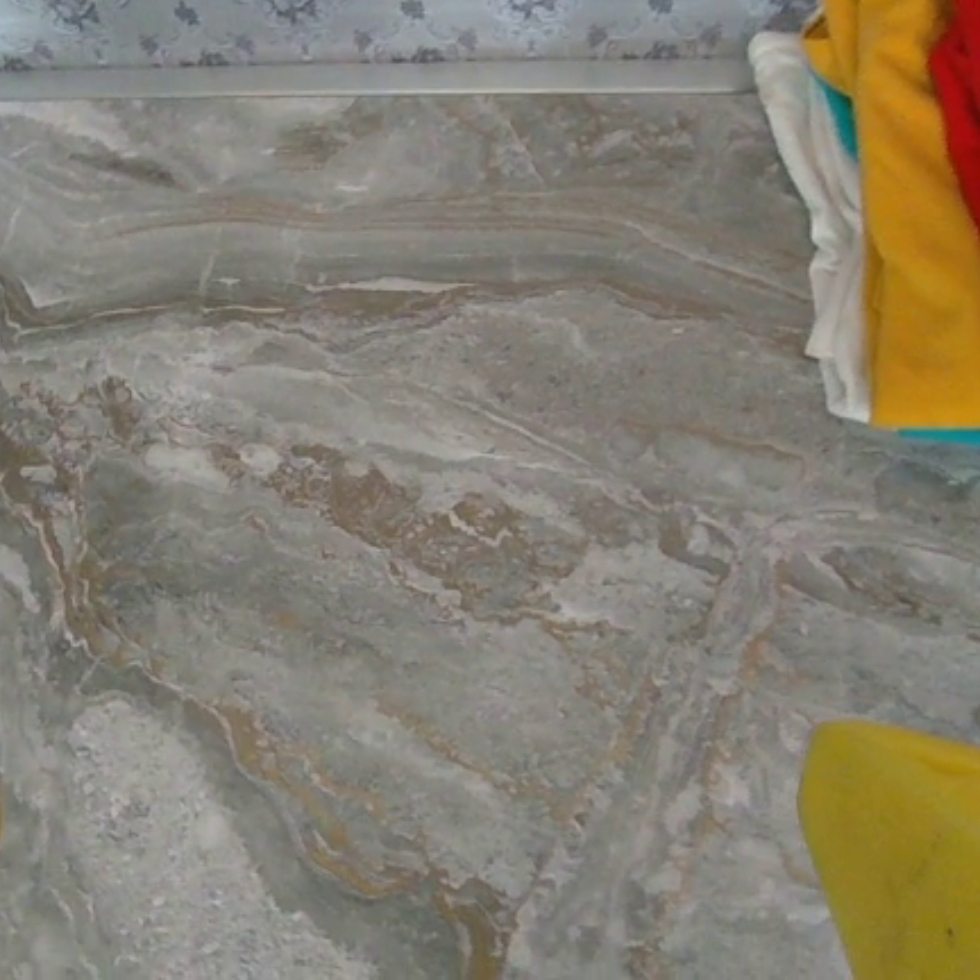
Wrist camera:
For the tool to point directly at the white cloth located at (822, 169), does it move up or down in the camera picture? Tell me briefly.

Needs to go up.

Give me the side offset to the white cloth located at (822, 169), measured from the fingertips. Tell me briefly.

Looks like 17.5 centimeters right.

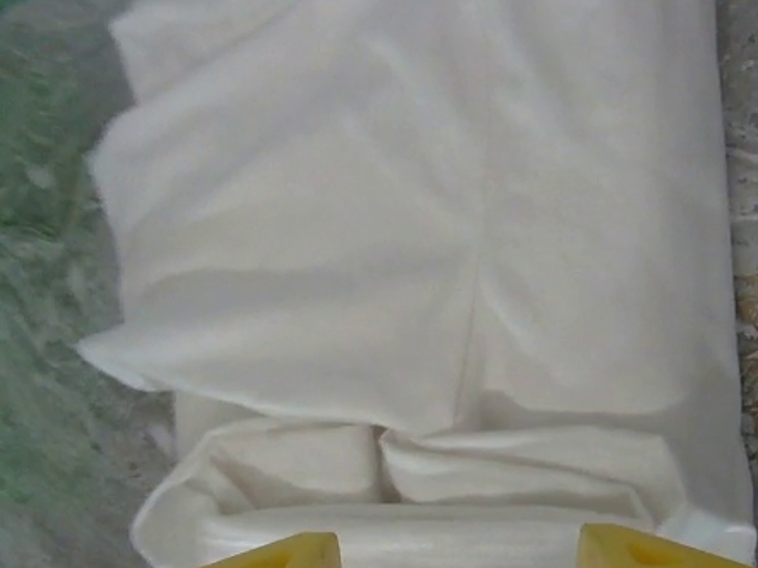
For the tool to point directly at the white cloth located at (409, 178), does it move up or down in the camera picture? Tell me briefly.

Needs to go up.

Give me the side offset to the white cloth located at (409, 178), measured from the fingertips. Tell me briefly.

Looks like 1.4 centimeters left.

